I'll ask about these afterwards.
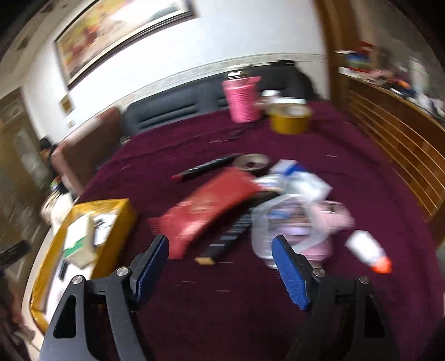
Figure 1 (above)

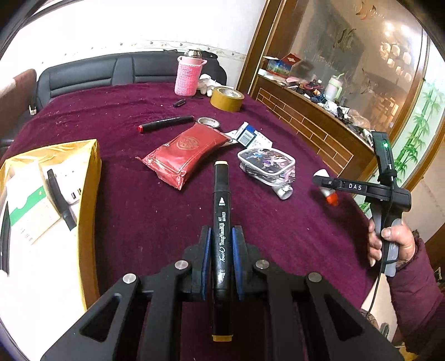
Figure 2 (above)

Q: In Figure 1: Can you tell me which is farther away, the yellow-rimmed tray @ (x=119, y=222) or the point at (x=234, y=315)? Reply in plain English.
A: Comparing how far the yellow-rimmed tray @ (x=119, y=222) and the point at (x=234, y=315) are from the camera, the farther is the yellow-rimmed tray @ (x=119, y=222).
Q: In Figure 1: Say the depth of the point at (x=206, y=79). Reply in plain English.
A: Relative to the camera, the point at (x=206, y=79) sits at a depth of 127.7 cm.
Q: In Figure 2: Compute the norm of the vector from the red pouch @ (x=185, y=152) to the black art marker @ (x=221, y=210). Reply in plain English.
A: From the red pouch @ (x=185, y=152) to the black art marker @ (x=221, y=210) it is 16.3 cm.
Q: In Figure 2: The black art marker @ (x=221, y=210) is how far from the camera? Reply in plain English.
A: In camera coordinates, the black art marker @ (x=221, y=210) has a depth of 12.5 cm.
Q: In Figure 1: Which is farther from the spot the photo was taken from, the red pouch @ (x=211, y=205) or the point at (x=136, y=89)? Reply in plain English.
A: Seen from the camera, of the red pouch @ (x=211, y=205) and the point at (x=136, y=89) the further one is the point at (x=136, y=89).
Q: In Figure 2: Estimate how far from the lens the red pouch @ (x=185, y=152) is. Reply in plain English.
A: The distance between the lens and the red pouch @ (x=185, y=152) is 25.9 cm.
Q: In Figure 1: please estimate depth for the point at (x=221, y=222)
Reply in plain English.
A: The camera sees the point at (x=221, y=222) at a depth of 25.5 cm.
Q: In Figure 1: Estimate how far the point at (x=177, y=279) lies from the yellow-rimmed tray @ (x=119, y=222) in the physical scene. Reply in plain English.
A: Straight-line distance, the yellow-rimmed tray @ (x=119, y=222) to the point at (x=177, y=279): 15.1 cm.
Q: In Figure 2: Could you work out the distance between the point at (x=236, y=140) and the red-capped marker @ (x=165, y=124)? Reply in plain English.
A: The straight-line distance between the point at (x=236, y=140) and the red-capped marker @ (x=165, y=124) is 15.9 cm.
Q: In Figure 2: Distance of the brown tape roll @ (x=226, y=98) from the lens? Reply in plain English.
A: The brown tape roll @ (x=226, y=98) has a depth from the camera of 48.1 cm.
